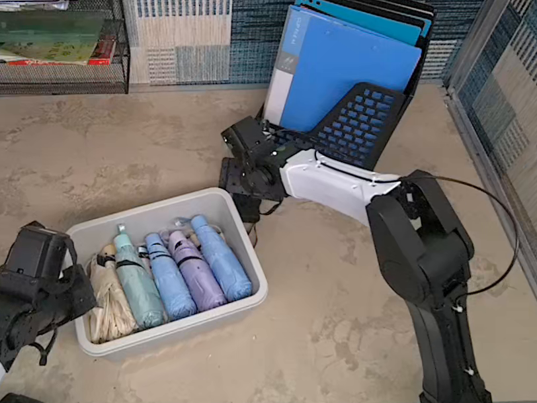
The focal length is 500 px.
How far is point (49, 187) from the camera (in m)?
1.07
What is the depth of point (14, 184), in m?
1.06
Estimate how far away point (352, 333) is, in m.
0.86
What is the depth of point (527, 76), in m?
1.00
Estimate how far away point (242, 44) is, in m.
1.19
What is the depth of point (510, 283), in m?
0.91
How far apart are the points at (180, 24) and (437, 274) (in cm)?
76.5
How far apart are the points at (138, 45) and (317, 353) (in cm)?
74.5
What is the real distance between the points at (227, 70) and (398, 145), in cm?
43.3
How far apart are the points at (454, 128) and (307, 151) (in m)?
0.59
